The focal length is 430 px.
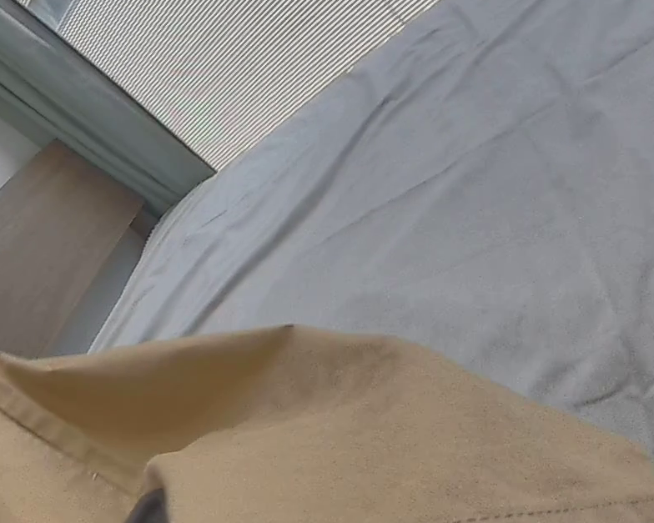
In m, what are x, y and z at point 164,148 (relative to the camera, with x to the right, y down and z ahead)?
(-0.500, -0.364, 1.279)

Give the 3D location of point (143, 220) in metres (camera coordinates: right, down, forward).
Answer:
(-0.628, -0.145, 1.397)

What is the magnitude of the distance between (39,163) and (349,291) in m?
1.196

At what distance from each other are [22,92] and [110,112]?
1.041 ft

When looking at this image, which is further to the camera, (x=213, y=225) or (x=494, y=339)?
(x=213, y=225)

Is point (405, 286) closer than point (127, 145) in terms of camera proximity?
Yes

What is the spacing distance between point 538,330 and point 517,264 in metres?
0.064

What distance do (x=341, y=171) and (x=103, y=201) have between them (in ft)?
3.143

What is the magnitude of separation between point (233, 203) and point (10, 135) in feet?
3.050

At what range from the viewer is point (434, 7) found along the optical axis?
0.897 meters

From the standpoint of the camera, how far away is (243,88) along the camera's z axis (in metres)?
1.245

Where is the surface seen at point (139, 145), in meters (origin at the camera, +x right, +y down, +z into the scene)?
(-0.572, -0.373, 1.242)

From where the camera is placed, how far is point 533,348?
0.950ft

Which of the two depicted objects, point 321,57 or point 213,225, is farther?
point 321,57

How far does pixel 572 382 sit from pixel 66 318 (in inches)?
44.52

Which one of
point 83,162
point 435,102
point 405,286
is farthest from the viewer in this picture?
point 83,162

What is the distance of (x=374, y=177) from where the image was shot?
59.4cm

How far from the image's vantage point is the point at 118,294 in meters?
1.190

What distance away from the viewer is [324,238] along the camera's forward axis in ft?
1.886

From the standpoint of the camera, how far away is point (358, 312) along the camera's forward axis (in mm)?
437

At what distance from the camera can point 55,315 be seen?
985 millimetres

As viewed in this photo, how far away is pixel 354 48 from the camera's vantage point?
1.158 m

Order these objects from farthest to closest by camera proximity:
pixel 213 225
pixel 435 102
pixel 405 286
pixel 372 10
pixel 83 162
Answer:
pixel 83 162, pixel 372 10, pixel 213 225, pixel 435 102, pixel 405 286
